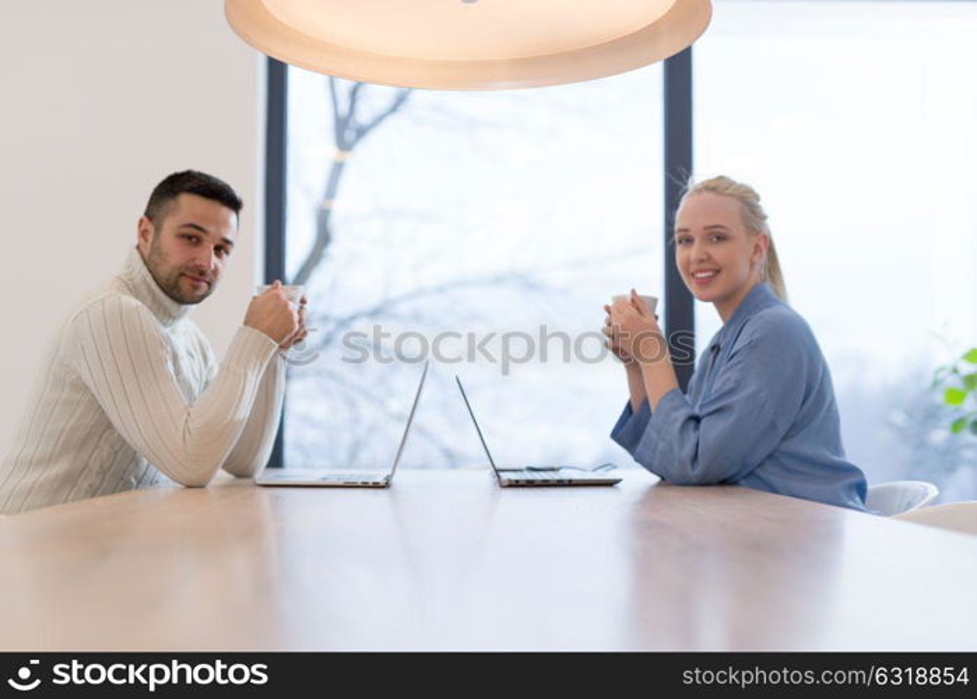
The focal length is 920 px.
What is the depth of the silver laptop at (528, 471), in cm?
167.5
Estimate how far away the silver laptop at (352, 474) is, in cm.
163.7
